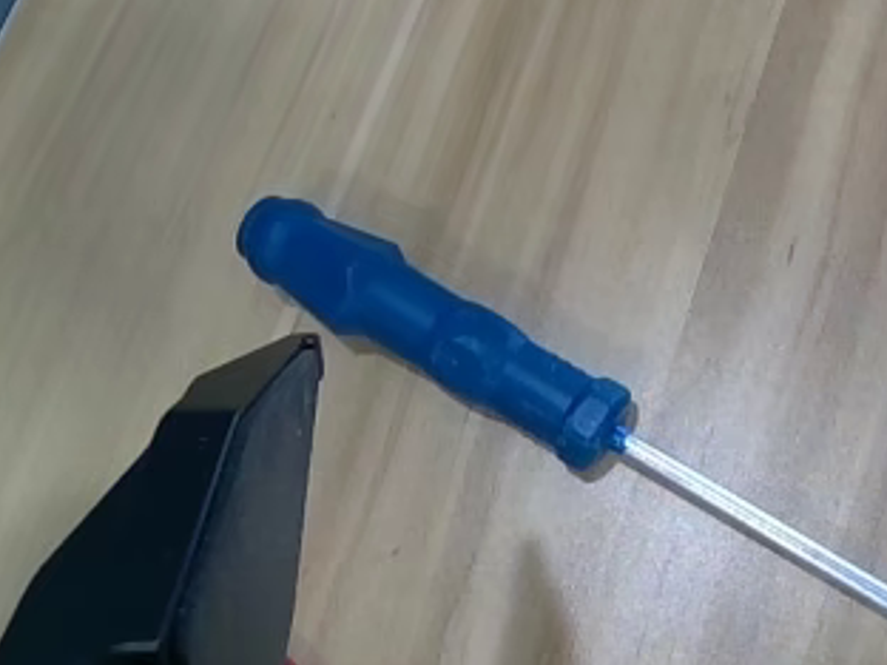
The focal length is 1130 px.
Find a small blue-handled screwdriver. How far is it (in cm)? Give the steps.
Position in the image: (444, 328)
Endpoints: (569, 466), (616, 385)
Span in the image = sqrt((616 - 569)^2 + (466 - 385)^2) = 94 px
Physical span ≈ 1.8 cm
Distance from the camera = focal length * physical span / span in the image = 1130 * 1.8 / 94 = 21.6 cm
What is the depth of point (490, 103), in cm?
24.7
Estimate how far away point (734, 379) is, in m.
0.225
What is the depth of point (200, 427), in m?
0.102
